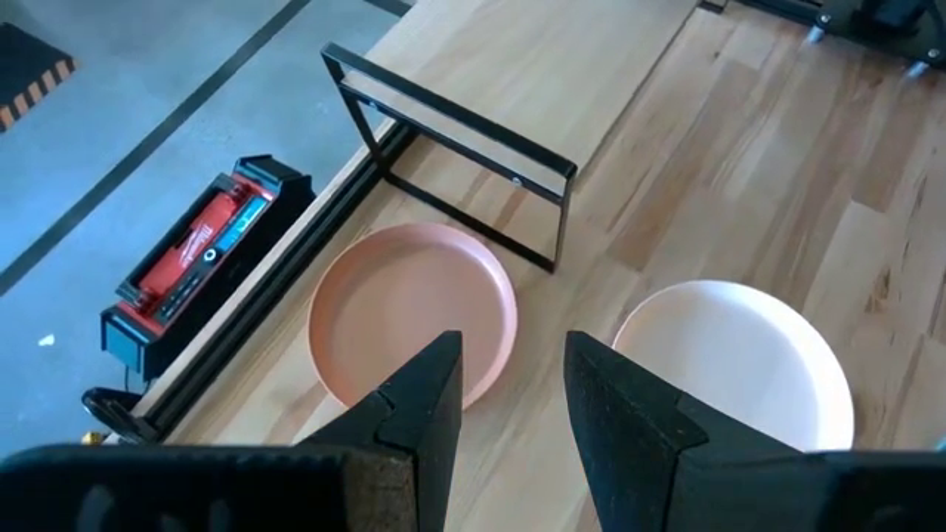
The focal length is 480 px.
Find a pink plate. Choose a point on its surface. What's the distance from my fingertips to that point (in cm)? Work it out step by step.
Where the fingertips would meet: at (520, 353), depth ≈ 11.0 cm
Pink plate: at (416, 285), depth ≈ 45.4 cm
Forward = object depth - fingertip depth = 45.4 - 11.0 = 34.4 cm
Right of the fingertips ≈ -6.7 cm
Down from the fingertips ≈ -0.4 cm
Straight-line distance = sqrt(forward^2 + right^2 + down^2) = sqrt(34.4^2 + (-6.7)^2 + (-0.4)^2) = 35.0 cm
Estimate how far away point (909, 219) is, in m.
0.45
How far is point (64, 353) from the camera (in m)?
1.39
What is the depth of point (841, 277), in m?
0.43
